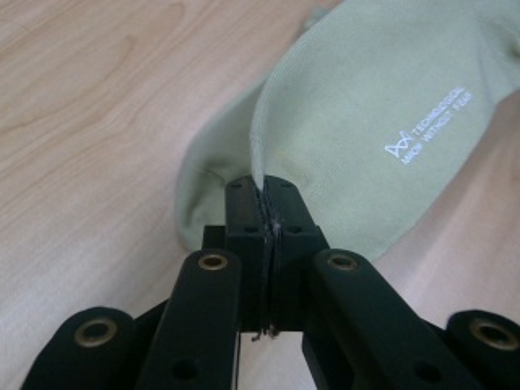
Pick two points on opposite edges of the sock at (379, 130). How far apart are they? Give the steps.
True size ≈ 6.7 cm
Opposite edges: (296, 44), (438, 192)
Size in pixels = √((438 − 296)² + (192 − 44)²) = 205 px
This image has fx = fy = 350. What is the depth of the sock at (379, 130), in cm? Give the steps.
Distance = focal length × true size ÷ size in pixels = 350 × 6.7 ÷ 205 = 11.4 cm
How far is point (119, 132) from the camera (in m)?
0.190
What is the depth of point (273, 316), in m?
0.083
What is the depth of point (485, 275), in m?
0.168
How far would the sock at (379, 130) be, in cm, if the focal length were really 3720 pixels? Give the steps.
Distance = focal length × true size ÷ size in pixels = 3720 × 6.7 ÷ 205 = 121.6 cm
